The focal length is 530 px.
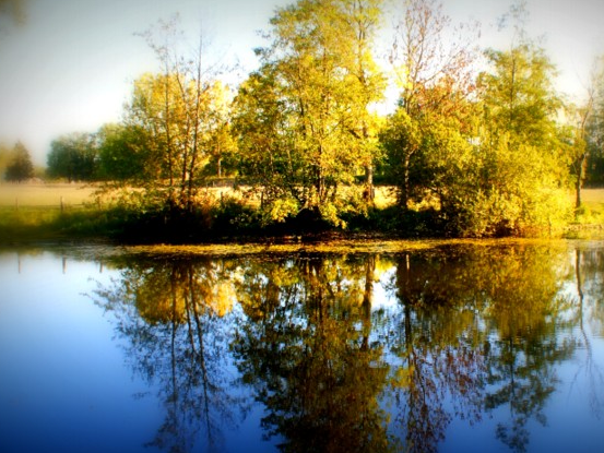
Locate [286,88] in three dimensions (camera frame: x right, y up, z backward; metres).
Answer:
(-0.70, 6.59, -25.70)

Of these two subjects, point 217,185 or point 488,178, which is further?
point 217,185

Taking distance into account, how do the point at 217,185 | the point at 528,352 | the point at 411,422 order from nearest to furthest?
the point at 411,422 < the point at 528,352 < the point at 217,185

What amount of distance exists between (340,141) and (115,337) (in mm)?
16422

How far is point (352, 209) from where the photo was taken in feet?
84.6

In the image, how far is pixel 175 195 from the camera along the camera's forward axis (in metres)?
28.1

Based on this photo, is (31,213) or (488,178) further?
(31,213)

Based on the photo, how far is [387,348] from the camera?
9.74 metres

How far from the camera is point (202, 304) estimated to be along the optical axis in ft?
45.5

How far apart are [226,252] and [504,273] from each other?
11318mm

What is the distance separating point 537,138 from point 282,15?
16.9 meters

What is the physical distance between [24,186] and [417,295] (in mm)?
41946

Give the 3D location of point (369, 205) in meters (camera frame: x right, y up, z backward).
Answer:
(3.71, 1.14, -28.83)

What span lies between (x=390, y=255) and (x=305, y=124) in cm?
831

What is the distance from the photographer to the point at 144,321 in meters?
12.5

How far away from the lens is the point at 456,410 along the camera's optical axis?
7.16 metres

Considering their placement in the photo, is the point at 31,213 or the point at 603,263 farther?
the point at 31,213

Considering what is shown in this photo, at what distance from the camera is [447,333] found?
405 inches

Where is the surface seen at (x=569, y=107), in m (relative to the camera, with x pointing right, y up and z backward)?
(17.11, 7.63, -32.72)

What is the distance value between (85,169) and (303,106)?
51.6 meters

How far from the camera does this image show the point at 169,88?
2906 centimetres

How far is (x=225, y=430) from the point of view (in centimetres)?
703

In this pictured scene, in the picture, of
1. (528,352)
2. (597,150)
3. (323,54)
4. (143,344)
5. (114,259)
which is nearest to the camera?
(528,352)
